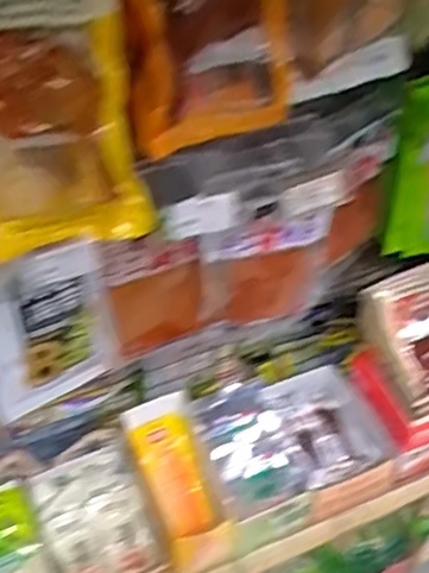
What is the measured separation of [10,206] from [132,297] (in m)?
0.24

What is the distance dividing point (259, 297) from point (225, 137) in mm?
220

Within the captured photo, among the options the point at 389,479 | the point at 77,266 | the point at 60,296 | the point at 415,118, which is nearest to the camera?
the point at 77,266

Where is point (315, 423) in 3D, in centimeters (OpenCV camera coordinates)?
(16.4, 22.3, 117.0)

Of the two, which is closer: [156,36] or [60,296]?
[156,36]

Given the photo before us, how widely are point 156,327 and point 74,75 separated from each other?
1.263 feet

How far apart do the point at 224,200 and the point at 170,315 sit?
241 millimetres

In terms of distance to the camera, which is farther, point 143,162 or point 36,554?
point 36,554

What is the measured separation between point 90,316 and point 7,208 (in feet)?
0.75

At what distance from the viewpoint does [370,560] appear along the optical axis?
1.28 meters

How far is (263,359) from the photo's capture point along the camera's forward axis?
1.24 m

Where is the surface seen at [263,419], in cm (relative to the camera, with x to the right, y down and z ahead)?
(7.3, 19.8, 107.6)

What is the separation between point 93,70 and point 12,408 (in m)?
0.45

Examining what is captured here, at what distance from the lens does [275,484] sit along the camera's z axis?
1028 millimetres

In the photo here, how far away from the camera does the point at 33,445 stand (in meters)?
1.13

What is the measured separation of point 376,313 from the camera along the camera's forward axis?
1.07 m

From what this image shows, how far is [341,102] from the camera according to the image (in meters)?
0.81

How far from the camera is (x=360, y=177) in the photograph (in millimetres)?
926

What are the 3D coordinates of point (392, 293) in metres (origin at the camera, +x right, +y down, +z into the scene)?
(0.262, 0.010, 1.070)

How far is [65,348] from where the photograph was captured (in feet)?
2.75

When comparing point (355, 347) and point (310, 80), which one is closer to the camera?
point (310, 80)

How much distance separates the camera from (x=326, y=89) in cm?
72.4

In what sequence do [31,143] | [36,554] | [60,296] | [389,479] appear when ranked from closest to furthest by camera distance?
[31,143], [60,296], [36,554], [389,479]
